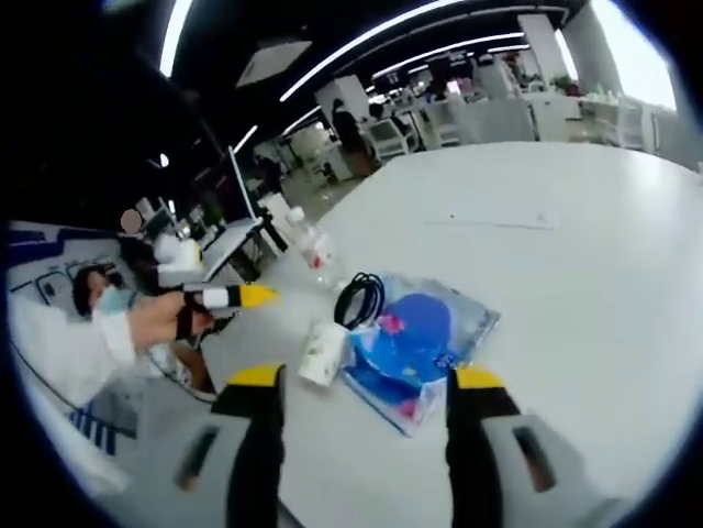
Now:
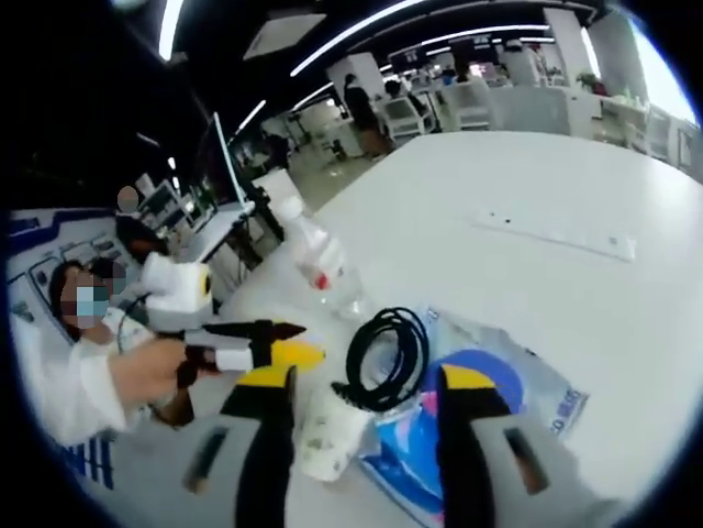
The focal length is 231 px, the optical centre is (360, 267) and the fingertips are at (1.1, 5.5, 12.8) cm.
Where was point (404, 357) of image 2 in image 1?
[368, 299]
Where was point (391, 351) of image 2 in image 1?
[361, 300]
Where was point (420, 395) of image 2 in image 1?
[379, 318]
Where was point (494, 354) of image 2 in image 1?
[430, 295]
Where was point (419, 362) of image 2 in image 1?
[377, 303]
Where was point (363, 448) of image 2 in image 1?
[343, 359]
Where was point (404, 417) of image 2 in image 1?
[368, 332]
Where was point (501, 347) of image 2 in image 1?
[435, 290]
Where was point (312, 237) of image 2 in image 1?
[312, 230]
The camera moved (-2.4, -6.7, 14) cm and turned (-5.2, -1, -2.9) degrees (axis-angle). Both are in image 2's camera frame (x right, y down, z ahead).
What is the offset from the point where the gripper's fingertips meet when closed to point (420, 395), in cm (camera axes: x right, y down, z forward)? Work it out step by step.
Match in image 1: (379, 318)
Lens distortion: too large to triangulate
Estimated depth: about 17.1 cm
Right of the camera: about 5.1 cm
Down from the camera: about 11.0 cm
From the fingertips = (right, down, depth) - fingertips = (5.1, 11.0, 17.1) - (1.1, 5.5, 12.8) = (4.0, 5.5, 4.3) cm
Between the fingers? no
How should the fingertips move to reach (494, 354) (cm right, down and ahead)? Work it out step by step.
Match in image 1: (430, 295)
Lens distortion: too large to triangulate
Estimated depth: about 18.5 cm
Right of the camera: about 13.0 cm
Down from the camera: about 8.5 cm
From the fingertips = (right, down, depth) - fingertips = (13.0, 8.5, 18.5) - (1.1, 5.5, 12.8) = (11.9, 3.0, 5.7) cm
Between the fingers? no
